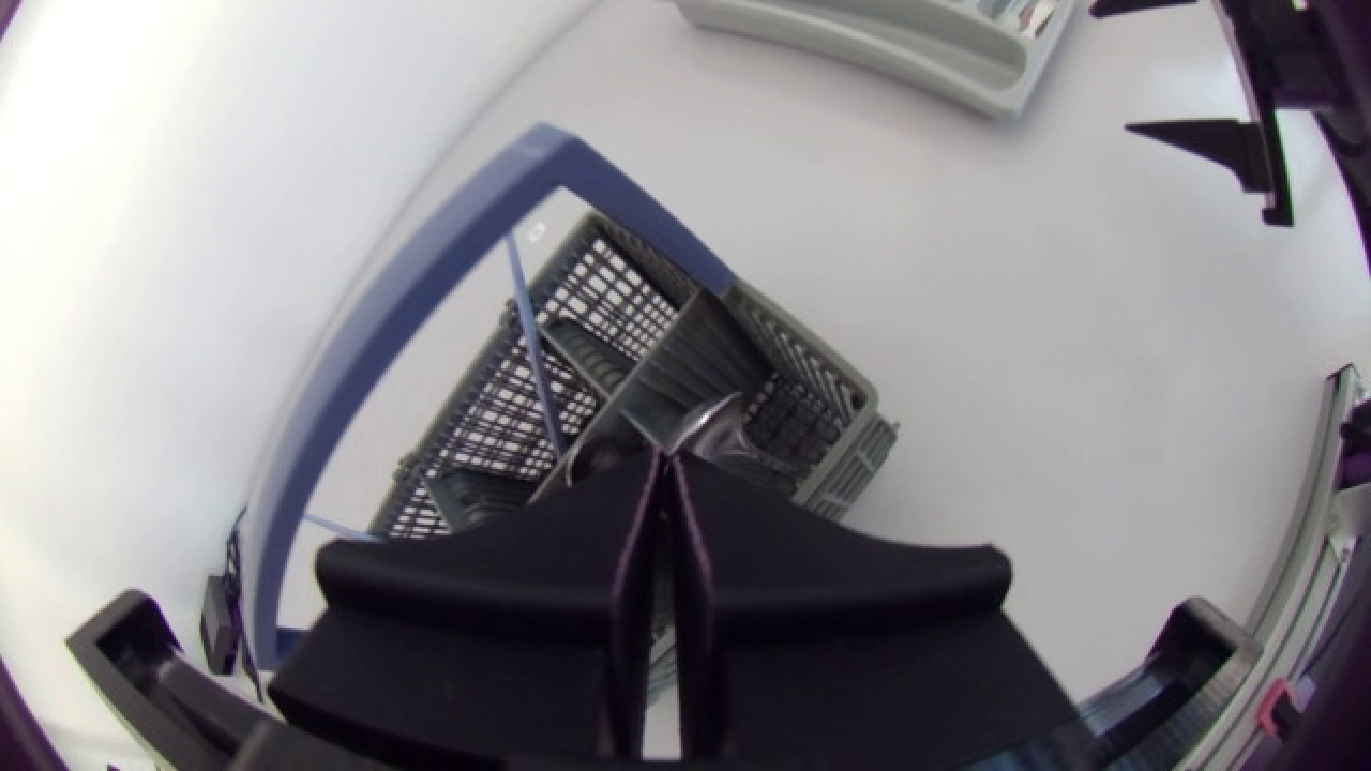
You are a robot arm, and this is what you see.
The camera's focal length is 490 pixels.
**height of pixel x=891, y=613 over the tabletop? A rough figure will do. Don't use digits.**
two hundred twelve millimetres

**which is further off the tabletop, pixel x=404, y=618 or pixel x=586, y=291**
pixel x=404, y=618

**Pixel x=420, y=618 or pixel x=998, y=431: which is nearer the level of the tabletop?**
pixel x=998, y=431

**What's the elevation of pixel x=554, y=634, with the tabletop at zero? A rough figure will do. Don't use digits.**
two hundred twenty-six millimetres

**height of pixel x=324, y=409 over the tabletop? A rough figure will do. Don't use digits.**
two hundred seventeen millimetres

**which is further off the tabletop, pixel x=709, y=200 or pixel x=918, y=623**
pixel x=918, y=623

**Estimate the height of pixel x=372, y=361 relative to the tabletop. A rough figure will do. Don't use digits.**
two hundred twelve millimetres

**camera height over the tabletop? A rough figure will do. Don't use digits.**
two hundred sixty-two millimetres

